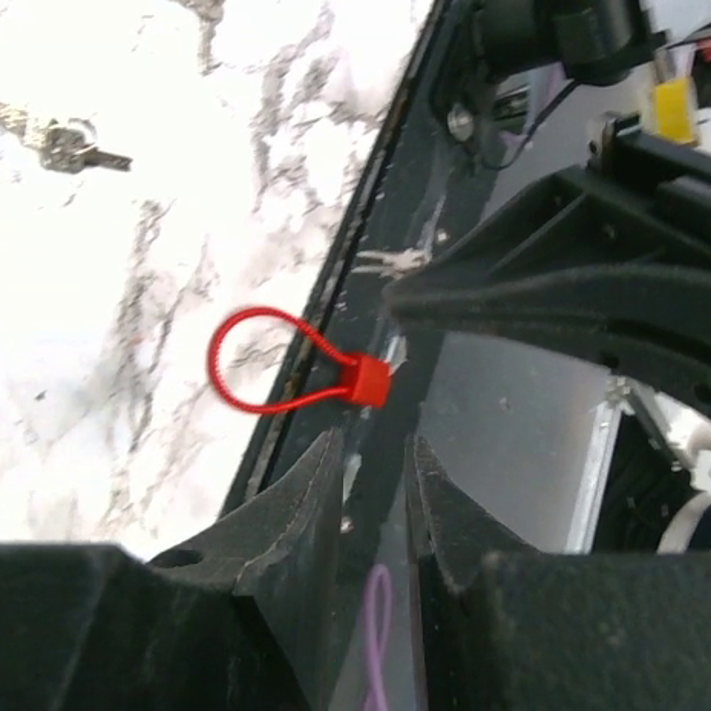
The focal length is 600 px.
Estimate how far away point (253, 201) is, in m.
0.349
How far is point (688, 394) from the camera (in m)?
0.184
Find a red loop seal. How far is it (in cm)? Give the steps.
Location: (363, 383)
Edge pixels: (298, 319), (298, 406)
Span in pixels = 406 − 319 = 87 px
Real span ≈ 5.5 cm
Distance = focal length × real span ÷ span in pixels = 600 × 5.5 ÷ 87 = 37.9 cm
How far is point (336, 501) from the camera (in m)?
0.111
